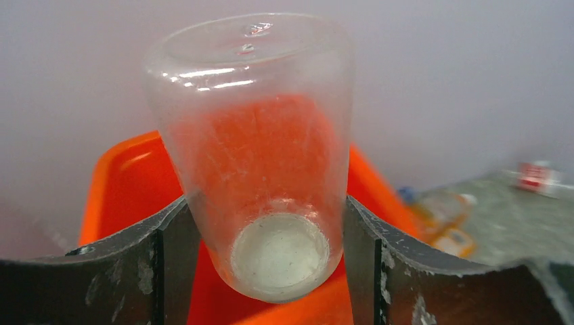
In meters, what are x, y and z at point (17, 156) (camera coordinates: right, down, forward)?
(-0.413, -0.013, 0.444)

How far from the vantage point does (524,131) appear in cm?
67.5

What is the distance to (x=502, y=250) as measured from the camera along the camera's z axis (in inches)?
24.10

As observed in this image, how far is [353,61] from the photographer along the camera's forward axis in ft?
1.500

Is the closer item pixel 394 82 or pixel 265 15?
pixel 265 15

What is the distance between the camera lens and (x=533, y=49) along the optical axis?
0.523 metres

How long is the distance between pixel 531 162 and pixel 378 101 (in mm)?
555

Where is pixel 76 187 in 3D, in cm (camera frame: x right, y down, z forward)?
(-36.6, 4.1, 50.6)

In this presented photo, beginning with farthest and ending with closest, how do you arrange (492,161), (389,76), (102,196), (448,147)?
(492,161)
(448,147)
(389,76)
(102,196)

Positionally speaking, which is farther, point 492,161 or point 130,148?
point 492,161

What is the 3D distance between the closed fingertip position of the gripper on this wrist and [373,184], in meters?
0.170

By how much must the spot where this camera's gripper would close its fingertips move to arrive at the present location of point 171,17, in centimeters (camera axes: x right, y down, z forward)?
(-13.8, -20.1, 21.5)

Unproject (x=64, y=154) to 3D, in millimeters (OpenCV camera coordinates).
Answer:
(-352, -15, 459)

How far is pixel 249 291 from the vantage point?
0.455 feet

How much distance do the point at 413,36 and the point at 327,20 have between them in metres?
0.148

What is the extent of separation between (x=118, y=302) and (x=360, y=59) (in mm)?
466

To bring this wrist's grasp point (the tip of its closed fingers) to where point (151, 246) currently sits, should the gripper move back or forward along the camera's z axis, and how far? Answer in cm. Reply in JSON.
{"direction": "back", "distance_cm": 6.5}

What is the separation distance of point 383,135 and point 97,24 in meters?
0.495

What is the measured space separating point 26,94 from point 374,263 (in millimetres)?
498

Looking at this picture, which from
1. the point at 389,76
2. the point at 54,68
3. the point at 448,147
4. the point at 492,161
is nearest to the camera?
the point at 54,68

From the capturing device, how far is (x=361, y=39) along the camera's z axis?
0.438m

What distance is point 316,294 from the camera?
0.223 m

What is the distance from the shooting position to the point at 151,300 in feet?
0.275

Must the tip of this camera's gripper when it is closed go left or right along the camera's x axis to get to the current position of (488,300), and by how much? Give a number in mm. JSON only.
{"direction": "right", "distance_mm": 36}

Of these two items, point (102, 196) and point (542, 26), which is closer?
point (102, 196)

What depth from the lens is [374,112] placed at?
0.536m

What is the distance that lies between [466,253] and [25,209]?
81.7 centimetres
